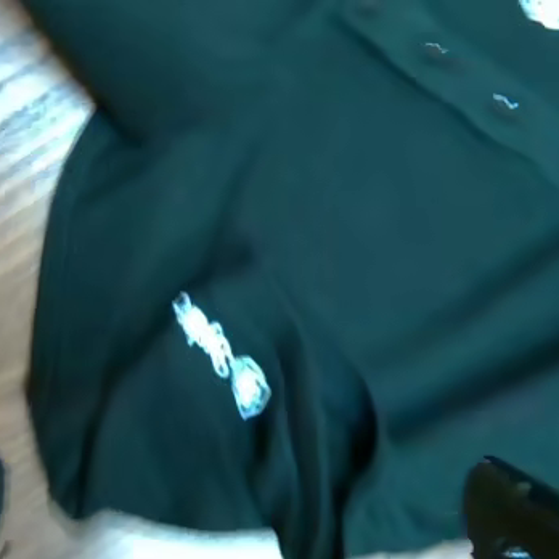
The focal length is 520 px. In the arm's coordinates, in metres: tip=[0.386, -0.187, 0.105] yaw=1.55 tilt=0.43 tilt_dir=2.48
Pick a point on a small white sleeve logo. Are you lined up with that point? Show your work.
Small white sleeve logo: at (222, 357)
Spot straight below the gripper: (162, 349)
Gap right in the image ≈ 0.022 m
Gap up in the image ≈ -0.004 m
Image right, in the arm's axes = (cos(yaw), sin(yaw)) = (cos(1.55), sin(1.55)) = (0.021, 1.000)
Image up, in the arm's axes = (-sin(yaw), cos(yaw)) = (-1.000, 0.021)
Move = gap right × image right + gap up × image up = 0.022 × (0.021, 1.000) + (-0.004) × (-1.000, 0.021) = (0.004, 0.022) m
New position = tip + move = (0.386, -0.187) + (0.004, 0.022) = (0.390, -0.165) m
Distance to move = √(0.004² + 0.022²) = 0.022 m
Lined up (within 0.02 m)? 0.022 ≥ 0.02, so no
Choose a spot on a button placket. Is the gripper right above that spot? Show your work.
Button placket: at (469, 81)
Spot straight below the gripper: (162, 349)
Gap right in the image ≈ 0.134 m
Gap up in the image ≈ 0.109 m
Image right, in the arm's axes = (cos(yaw), sin(yaw)) = (cos(1.55), sin(1.55)) = (0.021, 1.000)
Image up, in the arm's axes = (-sin(yaw), cos(yaw)) = (-1.000, 0.021)
Move = gap right × image right + gap up × image up = 0.134 × (0.021, 1.000) + 0.109 × (-1.000, 0.021) = (-0.106, 0.136) m
New position = tip + move = (0.386, -0.187) + (-0.106, 0.136) = (0.280, -0.051) m
Distance to move = √((-0.106)² + 0.136²) = 0.172 m
Lined up (within 0.02 m)? 0.172 ≥ 0.02, so no
